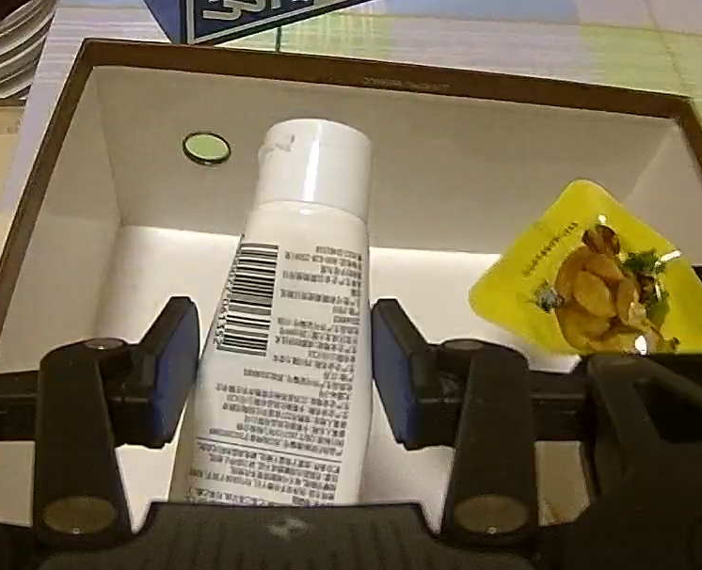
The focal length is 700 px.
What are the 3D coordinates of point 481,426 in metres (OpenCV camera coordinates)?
(0.016, 0.017, 0.082)

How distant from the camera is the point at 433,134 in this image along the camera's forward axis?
271 millimetres

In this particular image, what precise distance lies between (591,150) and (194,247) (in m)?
0.185

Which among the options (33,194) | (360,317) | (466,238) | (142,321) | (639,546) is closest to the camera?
(639,546)

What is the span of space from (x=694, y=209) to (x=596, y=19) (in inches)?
10.75

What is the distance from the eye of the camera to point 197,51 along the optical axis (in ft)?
0.772

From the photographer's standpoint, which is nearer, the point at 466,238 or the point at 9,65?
the point at 466,238

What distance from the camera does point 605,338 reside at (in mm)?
180

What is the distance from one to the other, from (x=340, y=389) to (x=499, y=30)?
1.238 ft

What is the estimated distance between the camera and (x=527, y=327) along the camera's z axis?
175mm

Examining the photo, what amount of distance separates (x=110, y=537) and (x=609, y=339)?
15.1 centimetres

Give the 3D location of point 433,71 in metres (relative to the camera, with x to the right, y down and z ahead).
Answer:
(0.031, -0.077, 0.245)

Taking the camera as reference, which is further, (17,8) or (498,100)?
(17,8)

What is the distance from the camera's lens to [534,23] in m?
0.453

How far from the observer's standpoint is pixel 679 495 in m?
0.064

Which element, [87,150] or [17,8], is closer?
[87,150]

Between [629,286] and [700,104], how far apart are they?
317 mm

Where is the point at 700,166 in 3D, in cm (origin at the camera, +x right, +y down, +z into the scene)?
(13.8, -4.0, 24.9)

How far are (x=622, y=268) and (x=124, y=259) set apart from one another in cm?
22.0

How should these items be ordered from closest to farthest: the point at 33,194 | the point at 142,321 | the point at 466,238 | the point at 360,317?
the point at 360,317 < the point at 33,194 < the point at 142,321 < the point at 466,238

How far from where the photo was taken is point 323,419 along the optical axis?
133 mm

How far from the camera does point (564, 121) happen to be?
0.264 m

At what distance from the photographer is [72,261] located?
0.244 metres
